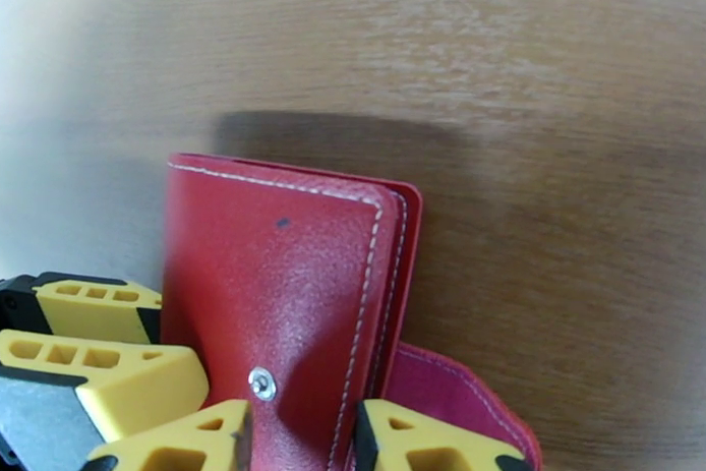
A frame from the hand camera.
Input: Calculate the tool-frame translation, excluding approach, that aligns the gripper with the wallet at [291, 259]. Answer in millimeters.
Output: Left: 9 millimeters and up: 28 millimeters
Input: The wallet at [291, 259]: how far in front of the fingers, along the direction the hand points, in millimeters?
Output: Roughly 19 millimeters
